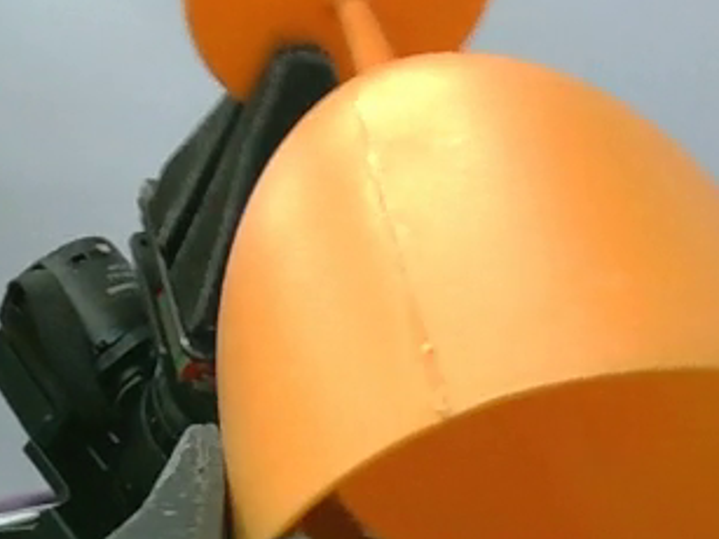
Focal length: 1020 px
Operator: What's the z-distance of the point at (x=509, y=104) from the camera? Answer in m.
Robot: 0.138 metres
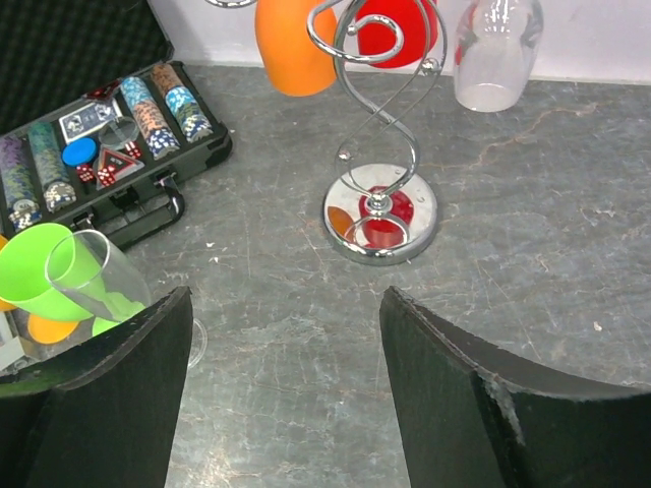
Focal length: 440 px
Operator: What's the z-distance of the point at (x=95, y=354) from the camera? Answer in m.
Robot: 0.084 metres
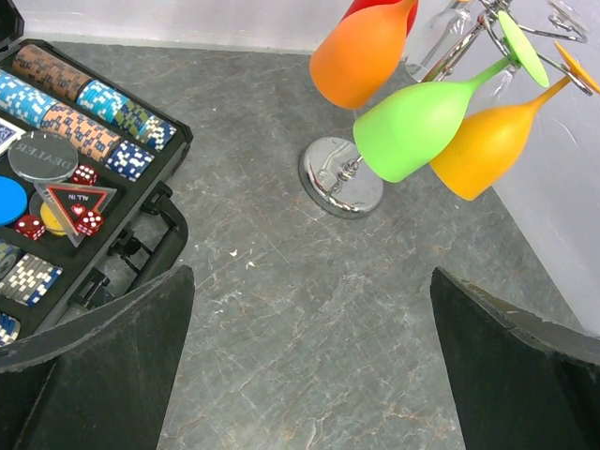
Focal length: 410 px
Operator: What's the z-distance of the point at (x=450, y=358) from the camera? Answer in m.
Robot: 0.123 metres
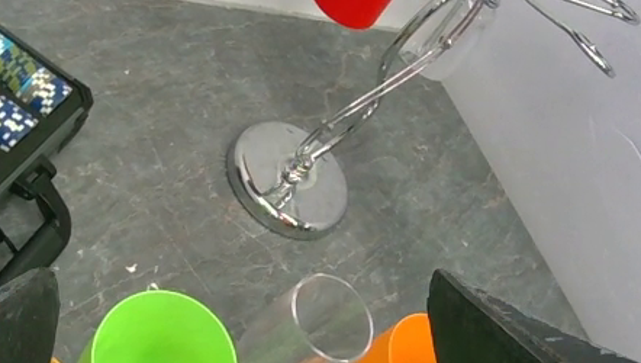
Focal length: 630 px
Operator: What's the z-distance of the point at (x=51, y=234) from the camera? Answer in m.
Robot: 0.479 metres
